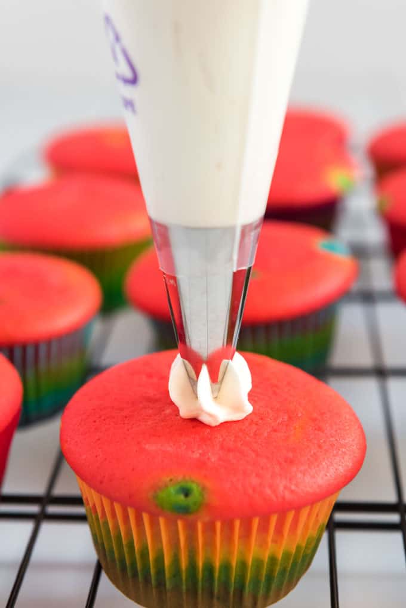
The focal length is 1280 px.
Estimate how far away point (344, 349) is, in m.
0.44
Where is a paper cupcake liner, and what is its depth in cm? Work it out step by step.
Position in the image: (280, 339)
Edge pixels: (156, 335), (331, 339)
Span in pixels = sqrt((331 - 156)**2 + (339 - 335)**2) = 175 px
Physical span ~ 5.5 cm
Distance = focal length * physical span / span in pixels = 1280 * 5.5 / 175 = 40.2 cm
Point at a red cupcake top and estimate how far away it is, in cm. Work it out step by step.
Position in the image: (212, 457)
Edge pixels: (61, 436), (363, 448)
Span in pixels = sqrt((363 - 61)**2 + (448 - 436)**2) = 302 px
Physical span ~ 7.0 cm
Distance = focal length * physical span / span in pixels = 1280 * 7.0 / 302 = 29.7 cm
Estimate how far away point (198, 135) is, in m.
0.26
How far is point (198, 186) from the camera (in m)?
0.26
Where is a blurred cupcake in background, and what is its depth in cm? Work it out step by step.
Position in the image: (272, 294)
Edge pixels: (131, 303), (348, 289)
Span in pixels = sqrt((348 - 131)**2 + (303 - 289)**2) = 217 px
Physical span ~ 6.9 cm
Distance = focal length * physical span / span in pixels = 1280 * 6.9 / 217 = 40.7 cm
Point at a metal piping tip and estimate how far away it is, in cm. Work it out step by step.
Position in the image: (207, 291)
Edge pixels: (206, 228), (214, 395)
Span in pixels = sqrt((214 - 206)**2 + (395 - 228)**2) = 167 px
Physical span ~ 3.7 cm
Distance = focal length * physical span / span in pixels = 1280 * 3.7 / 167 = 28.4 cm
